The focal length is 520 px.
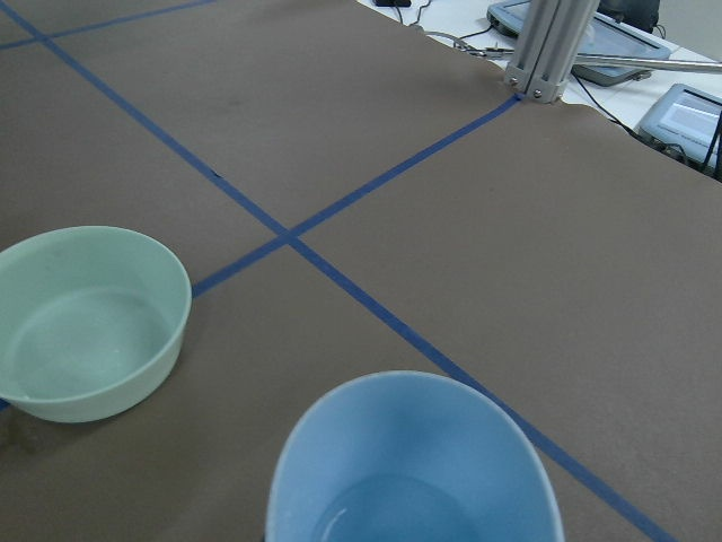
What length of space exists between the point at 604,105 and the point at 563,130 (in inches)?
12.95

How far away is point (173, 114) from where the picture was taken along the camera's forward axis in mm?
503

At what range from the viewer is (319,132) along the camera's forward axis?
1.679 feet

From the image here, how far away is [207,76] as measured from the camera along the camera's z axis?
56.1cm

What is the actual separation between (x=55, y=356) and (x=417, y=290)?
23.9cm

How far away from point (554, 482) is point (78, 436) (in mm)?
267

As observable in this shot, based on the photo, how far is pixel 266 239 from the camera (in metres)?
0.40

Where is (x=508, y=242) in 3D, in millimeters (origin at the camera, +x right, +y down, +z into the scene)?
(123, -22, 434)

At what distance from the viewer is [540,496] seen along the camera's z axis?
170 mm

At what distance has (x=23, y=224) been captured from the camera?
382 mm

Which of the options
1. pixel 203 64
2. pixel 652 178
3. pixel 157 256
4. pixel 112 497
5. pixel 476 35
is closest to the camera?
pixel 112 497

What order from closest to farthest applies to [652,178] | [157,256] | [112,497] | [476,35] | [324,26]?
[112,497] → [157,256] → [652,178] → [324,26] → [476,35]

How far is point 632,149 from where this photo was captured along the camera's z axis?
1.843 feet

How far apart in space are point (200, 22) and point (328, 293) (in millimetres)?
464

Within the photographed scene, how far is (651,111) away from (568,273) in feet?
1.77

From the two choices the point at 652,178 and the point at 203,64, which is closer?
the point at 652,178

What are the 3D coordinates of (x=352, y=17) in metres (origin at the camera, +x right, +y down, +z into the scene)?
(-0.012, -0.345, 0.714)

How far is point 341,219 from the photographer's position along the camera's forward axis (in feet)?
1.41

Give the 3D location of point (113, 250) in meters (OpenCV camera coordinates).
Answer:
(-0.157, -0.012, 0.330)

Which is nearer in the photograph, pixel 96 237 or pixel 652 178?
pixel 96 237

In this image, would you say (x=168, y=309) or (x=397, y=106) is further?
(x=397, y=106)

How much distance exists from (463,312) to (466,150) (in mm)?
211

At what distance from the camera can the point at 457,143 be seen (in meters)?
0.53
